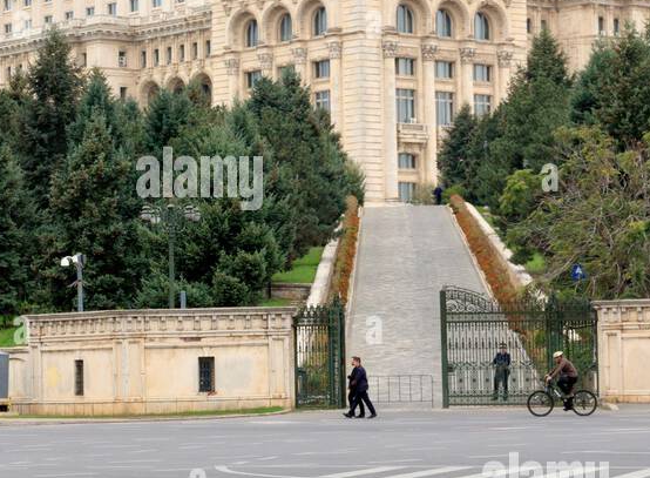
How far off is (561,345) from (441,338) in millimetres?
3419

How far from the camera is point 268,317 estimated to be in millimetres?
51798

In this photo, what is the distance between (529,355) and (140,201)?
77.9 ft

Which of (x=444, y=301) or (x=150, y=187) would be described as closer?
(x=444, y=301)

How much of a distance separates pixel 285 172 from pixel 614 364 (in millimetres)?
31142

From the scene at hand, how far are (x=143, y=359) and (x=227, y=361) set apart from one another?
7.53ft

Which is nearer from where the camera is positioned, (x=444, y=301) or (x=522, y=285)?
(x=444, y=301)

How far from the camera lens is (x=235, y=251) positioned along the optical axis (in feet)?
221

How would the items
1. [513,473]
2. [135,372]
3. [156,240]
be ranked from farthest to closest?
[156,240] > [135,372] > [513,473]

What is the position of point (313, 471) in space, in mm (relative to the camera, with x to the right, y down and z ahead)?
(-164, 3375, 27341)

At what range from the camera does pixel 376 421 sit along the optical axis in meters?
44.3

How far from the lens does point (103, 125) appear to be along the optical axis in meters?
73.9

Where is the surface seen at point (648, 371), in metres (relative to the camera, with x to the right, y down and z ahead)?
(8.54, 3.51, 50.44)

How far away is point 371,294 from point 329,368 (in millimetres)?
17621

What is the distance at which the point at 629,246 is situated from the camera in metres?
59.7

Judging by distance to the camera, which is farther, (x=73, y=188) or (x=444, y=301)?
(x=73, y=188)

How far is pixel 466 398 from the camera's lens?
51729 millimetres

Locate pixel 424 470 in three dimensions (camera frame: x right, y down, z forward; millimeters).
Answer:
(1411, 3302, 26992)

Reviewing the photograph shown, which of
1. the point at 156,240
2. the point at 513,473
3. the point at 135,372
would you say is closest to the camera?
the point at 513,473

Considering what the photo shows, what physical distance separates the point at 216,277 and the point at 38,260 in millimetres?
8839

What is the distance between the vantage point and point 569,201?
63.8 m

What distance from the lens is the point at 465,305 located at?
53860mm

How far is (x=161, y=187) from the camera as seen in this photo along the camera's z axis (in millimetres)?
78026
